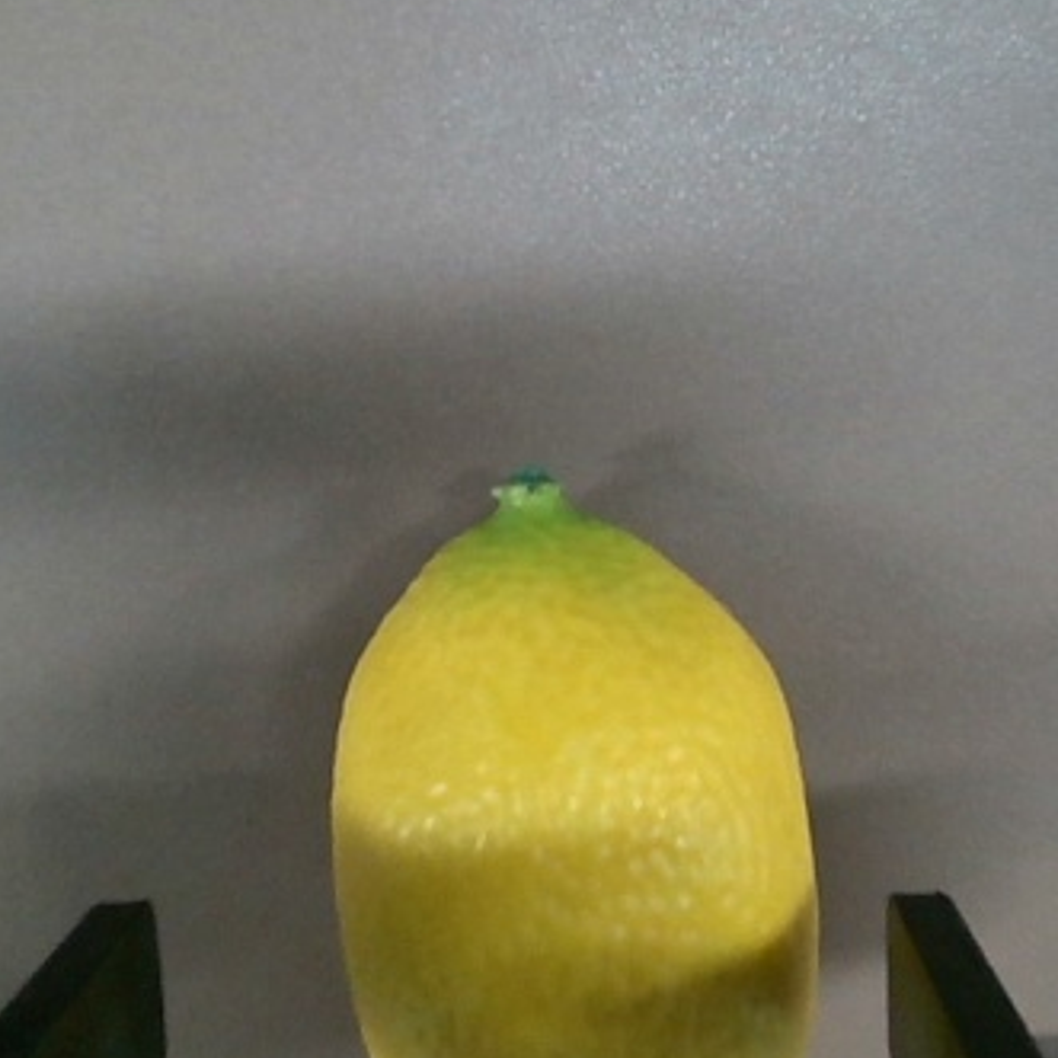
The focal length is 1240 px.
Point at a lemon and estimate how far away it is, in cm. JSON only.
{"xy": [570, 797], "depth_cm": 13.1}
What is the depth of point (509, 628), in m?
0.142
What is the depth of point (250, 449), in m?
0.175
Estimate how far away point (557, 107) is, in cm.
16.7
